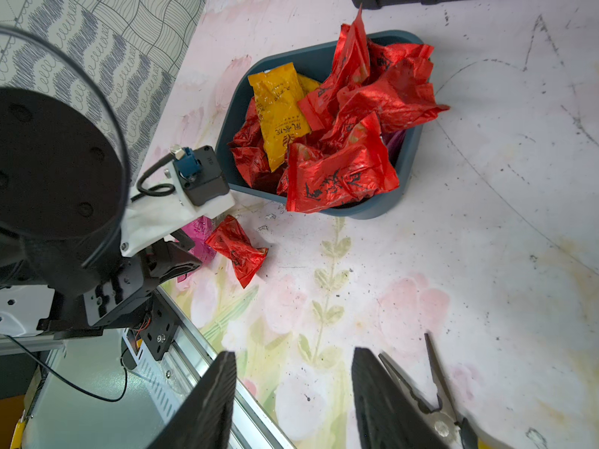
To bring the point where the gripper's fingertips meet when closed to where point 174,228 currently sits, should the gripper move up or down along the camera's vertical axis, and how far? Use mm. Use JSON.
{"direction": "up", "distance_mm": 46}

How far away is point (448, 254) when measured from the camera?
0.742 ft

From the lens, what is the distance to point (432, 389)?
212 millimetres

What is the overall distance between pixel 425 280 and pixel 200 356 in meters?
0.32

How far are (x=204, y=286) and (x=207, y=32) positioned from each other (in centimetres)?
54.1

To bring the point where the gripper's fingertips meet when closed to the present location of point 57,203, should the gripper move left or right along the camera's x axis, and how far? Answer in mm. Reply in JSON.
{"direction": "left", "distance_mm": 100}

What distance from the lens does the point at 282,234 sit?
0.33 meters

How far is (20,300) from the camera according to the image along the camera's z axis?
29.6 centimetres

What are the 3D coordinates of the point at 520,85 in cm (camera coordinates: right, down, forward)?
(19.2, -11.4, 22.4)

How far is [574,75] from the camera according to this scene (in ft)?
0.68

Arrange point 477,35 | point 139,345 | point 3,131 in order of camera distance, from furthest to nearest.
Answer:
point 139,345 > point 477,35 > point 3,131

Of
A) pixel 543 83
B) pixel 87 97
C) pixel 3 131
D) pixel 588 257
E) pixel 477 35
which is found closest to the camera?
pixel 3 131

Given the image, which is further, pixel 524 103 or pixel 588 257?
pixel 524 103

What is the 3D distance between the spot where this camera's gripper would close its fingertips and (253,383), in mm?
250

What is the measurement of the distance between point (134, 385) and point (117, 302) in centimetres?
33.5

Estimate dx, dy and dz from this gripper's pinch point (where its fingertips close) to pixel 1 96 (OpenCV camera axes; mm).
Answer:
(-112, -95, -5)

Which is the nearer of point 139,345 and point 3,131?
point 3,131

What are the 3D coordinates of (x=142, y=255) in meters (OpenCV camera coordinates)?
(-0.123, 0.022, 0.193)

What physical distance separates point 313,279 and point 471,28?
0.29m

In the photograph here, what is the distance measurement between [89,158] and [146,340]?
0.40 m

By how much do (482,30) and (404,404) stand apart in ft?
1.06

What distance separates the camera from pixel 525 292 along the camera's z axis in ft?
0.64

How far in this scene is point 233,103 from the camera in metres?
0.34

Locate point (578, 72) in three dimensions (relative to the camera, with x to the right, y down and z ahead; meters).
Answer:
(0.221, -0.113, 0.205)

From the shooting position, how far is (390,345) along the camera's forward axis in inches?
9.26

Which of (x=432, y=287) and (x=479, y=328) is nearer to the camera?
(x=479, y=328)

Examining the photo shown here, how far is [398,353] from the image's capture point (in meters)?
0.23
